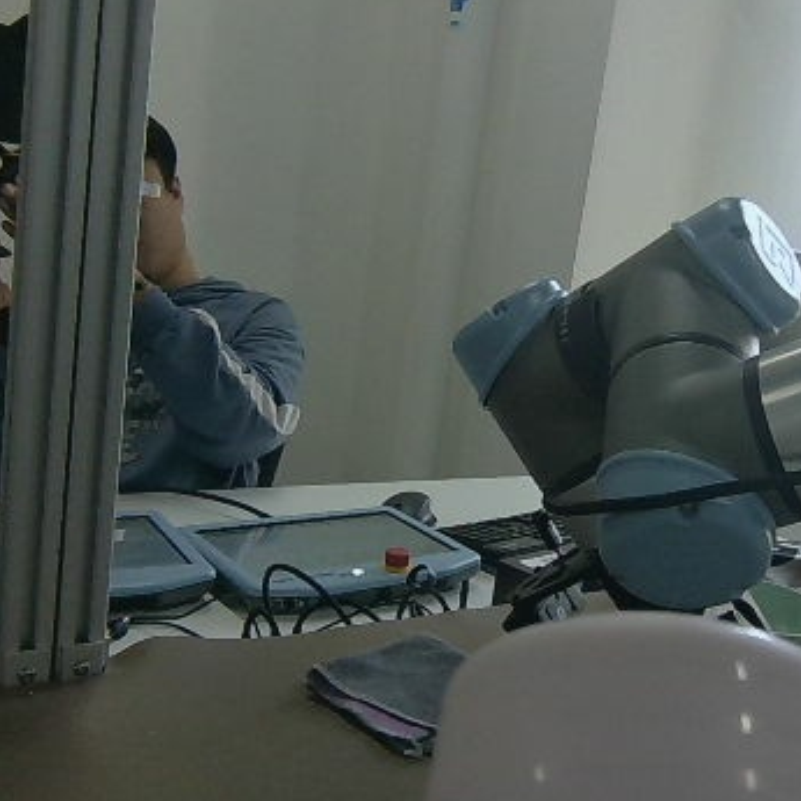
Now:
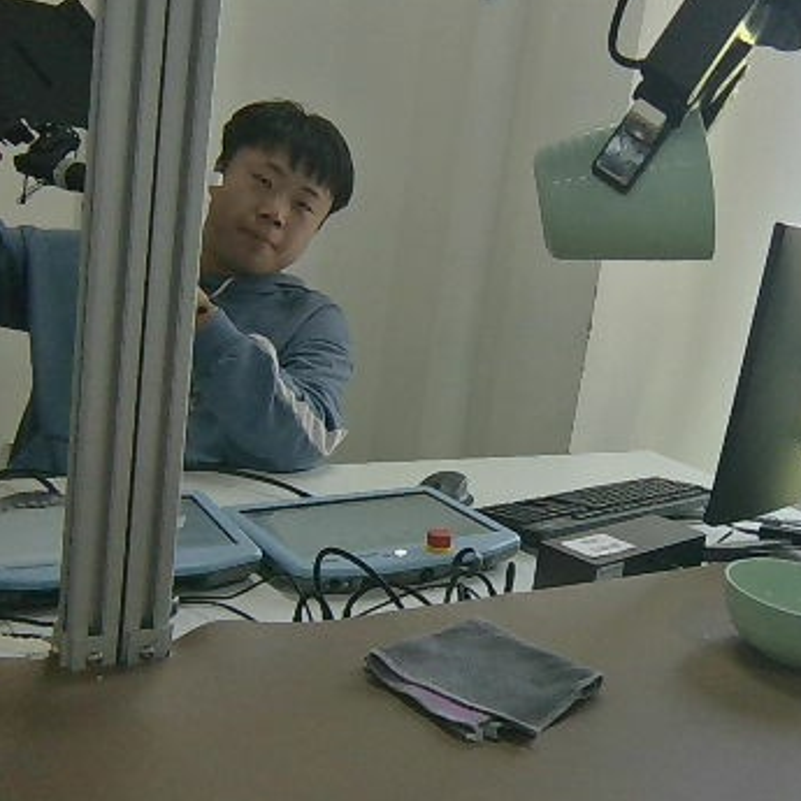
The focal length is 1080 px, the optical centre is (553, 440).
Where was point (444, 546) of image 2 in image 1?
[402, 565]
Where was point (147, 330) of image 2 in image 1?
[80, 341]
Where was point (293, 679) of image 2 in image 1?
[232, 695]
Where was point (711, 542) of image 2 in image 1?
hidden
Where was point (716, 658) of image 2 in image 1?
hidden
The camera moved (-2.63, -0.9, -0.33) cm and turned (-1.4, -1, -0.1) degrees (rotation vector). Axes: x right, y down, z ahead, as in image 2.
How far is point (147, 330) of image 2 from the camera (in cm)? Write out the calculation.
Same point in image 1: (80, 341)
Lens distortion: small
Corrected for the turn = (80, 341) rotated by (1.4, 1, 0.1) degrees = (101, 314)
Disparity in x = 101 - 147 = -46 px
Pixels from centre = 101 - 553 = -452 px
Depth = (focal length * move right - pixels from centre * move ahead) / disparity = (1080 * (-2.63) - (-452) * (-0.33)) / (-46) = (-2840.4 - 149.16) / (-46) = -2989.56 / (-46) = 65.0 cm
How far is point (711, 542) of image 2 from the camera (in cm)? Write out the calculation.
Same point in image 1: hidden, so can't triangulate
Depth ~ 136.2 cm
